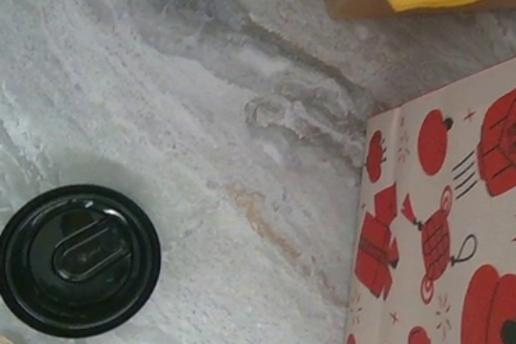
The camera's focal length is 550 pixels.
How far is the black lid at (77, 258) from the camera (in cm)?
32.1
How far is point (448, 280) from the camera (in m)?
0.269
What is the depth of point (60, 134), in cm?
34.6
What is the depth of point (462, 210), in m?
0.265
